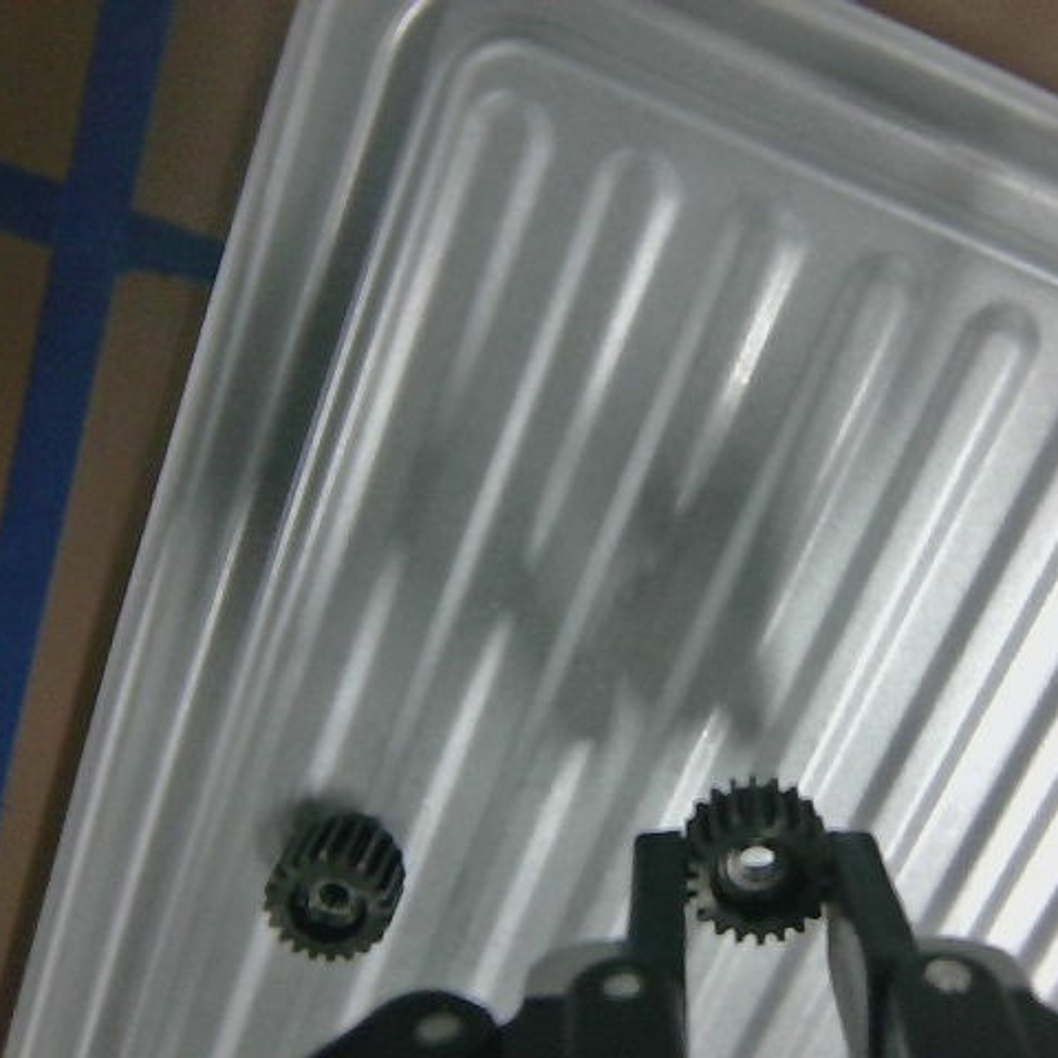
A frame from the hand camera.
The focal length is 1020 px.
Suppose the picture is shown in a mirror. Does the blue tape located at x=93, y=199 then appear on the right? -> yes
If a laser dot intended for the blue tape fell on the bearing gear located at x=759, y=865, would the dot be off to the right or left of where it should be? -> right
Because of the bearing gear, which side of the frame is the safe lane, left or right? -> left
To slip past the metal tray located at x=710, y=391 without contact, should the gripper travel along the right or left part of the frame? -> left
